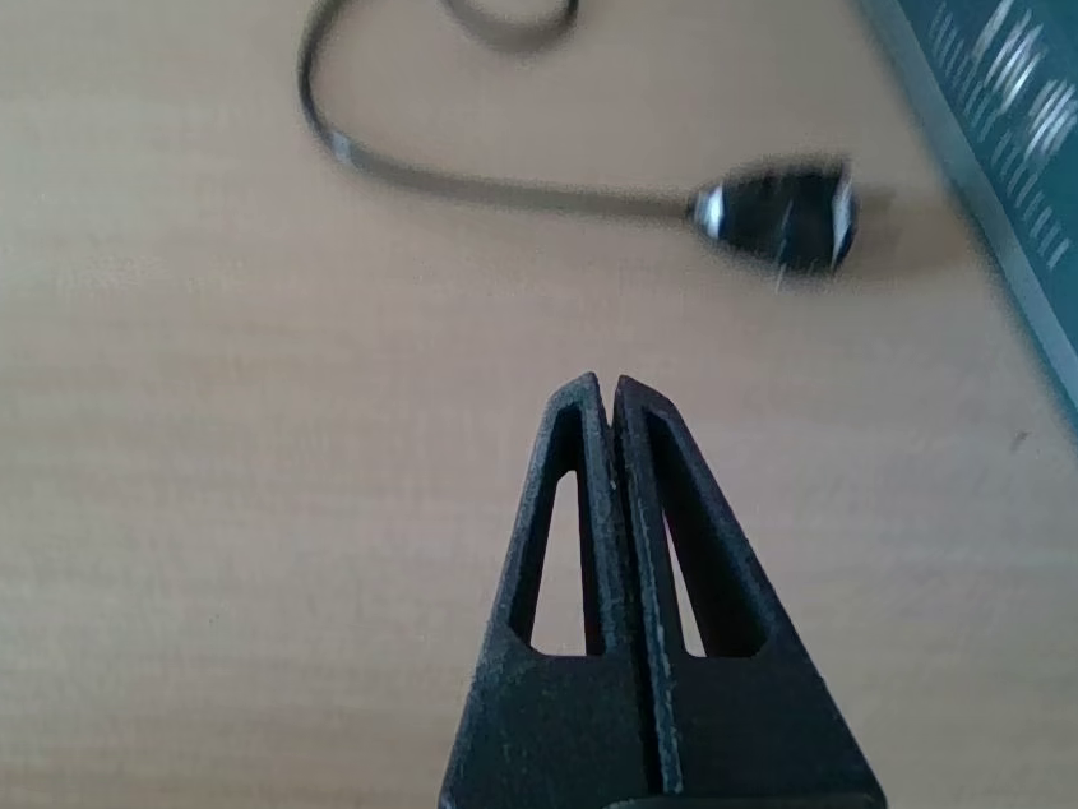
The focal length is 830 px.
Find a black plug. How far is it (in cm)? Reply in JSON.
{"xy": [776, 213], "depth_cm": 23.2}
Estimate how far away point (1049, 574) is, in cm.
20.8
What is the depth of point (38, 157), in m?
0.260
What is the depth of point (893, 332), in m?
0.236
